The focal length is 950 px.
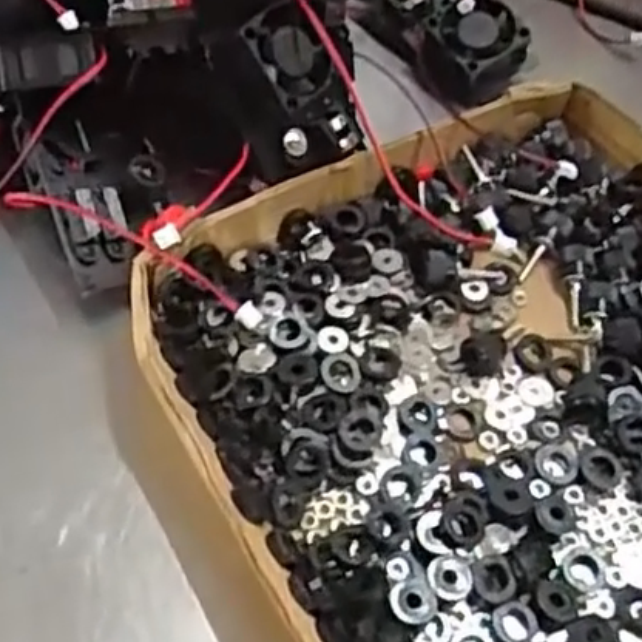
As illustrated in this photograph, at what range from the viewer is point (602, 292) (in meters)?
0.389

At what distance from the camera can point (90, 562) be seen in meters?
0.329

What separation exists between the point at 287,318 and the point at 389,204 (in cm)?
7.8

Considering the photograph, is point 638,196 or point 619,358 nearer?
point 619,358

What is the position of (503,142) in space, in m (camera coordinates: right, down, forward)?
(0.083, -0.081, 0.430)

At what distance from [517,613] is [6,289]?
0.237 m

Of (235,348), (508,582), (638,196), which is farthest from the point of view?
(638,196)

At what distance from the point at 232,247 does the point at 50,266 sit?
3.21 inches

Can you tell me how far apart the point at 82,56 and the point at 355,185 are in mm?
122

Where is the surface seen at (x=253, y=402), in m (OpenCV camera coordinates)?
(-0.024, 0.029, 0.346)

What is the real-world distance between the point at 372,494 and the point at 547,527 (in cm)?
6.1

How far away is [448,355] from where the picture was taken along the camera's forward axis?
1.229 feet

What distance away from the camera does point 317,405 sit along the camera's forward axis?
351 millimetres

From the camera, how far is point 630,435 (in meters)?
0.353

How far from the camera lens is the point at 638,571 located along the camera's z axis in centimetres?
33.0

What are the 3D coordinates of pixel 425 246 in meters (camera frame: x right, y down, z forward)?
(0.043, -0.031, 0.390)

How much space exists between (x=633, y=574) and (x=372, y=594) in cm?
9.3

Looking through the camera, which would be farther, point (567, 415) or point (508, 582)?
point (567, 415)

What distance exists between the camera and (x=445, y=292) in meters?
0.389

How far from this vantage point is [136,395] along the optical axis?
14.56 inches

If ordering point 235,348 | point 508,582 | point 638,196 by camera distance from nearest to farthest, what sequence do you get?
1. point 508,582
2. point 235,348
3. point 638,196

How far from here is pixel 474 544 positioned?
323mm

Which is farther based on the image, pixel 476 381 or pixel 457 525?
pixel 476 381
